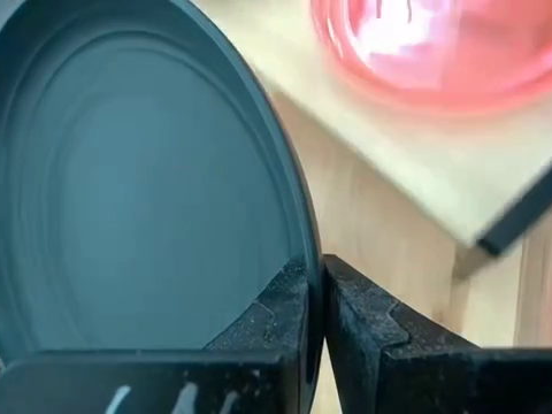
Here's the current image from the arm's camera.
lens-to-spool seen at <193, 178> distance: no spool visible
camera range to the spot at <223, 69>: 11.8 cm
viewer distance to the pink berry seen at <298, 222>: no pink berry in this image
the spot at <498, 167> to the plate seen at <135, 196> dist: 16.2 cm
